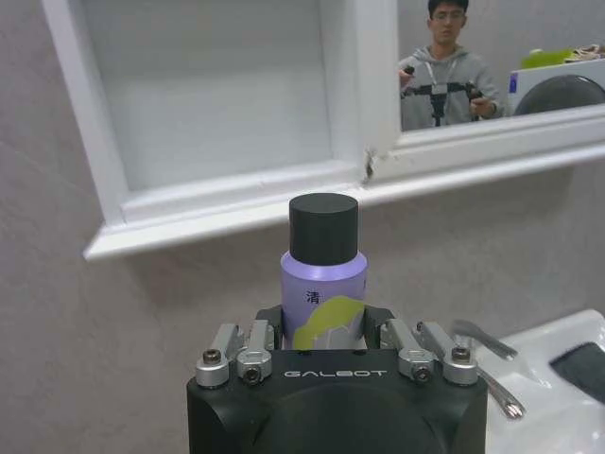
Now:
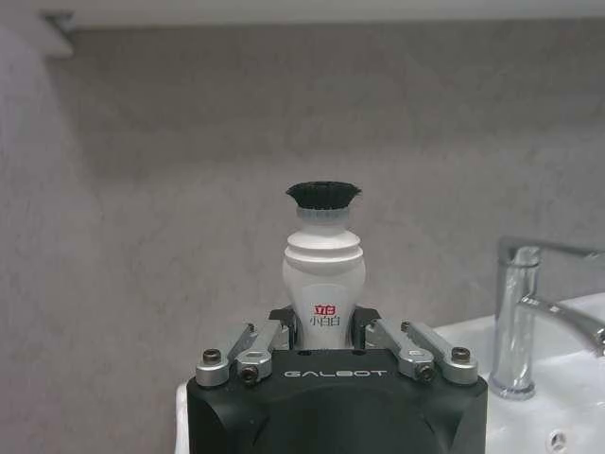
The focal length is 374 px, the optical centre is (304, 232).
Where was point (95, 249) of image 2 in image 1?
[166, 369]
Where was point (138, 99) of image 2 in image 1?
[192, 263]
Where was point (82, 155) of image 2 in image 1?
[152, 308]
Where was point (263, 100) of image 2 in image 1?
[286, 249]
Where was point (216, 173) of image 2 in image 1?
[253, 305]
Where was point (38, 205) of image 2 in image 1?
[122, 347]
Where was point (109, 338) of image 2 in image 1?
[178, 424]
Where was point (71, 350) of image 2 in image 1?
[152, 436]
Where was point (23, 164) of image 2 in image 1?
[109, 321]
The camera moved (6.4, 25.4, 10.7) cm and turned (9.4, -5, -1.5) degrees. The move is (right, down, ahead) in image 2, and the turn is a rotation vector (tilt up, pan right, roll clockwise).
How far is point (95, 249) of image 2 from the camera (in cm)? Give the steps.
Match in image 1: (166, 369)
Lens distortion: small
Without the rotation = (166, 369) rotated by (-9.4, 5, 1.5) degrees = (189, 435)
Disparity in y = 435 − 249 = 186 px
Pixels from centre = 435 − 232 = 203 px
Depth = (focal length × move down − pixels from centre × move ahead) / disparity = (374 × 25.4 − 203 × 10.7) / 186 = (9499.6 − 2172.1) / 186 = 7327.5 / 186 = 39.4 cm
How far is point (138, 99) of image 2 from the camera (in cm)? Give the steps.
Match in image 1: (192, 263)
Lens distortion: small
Without the rotation = (192, 263) rotated by (-9.4, 5, 1.5) degrees = (223, 322)
Disparity in y = 322 − 99 = 223 px
Pixels from centre = 322 − 232 = 90 px
Depth = (focal length × move down − pixels from centre × move ahead) / disparity = (374 × 25.4 − 90 × 10.7) / 223 = (9499.6 − 963) / 223 = 8536.6 / 223 = 38.3 cm
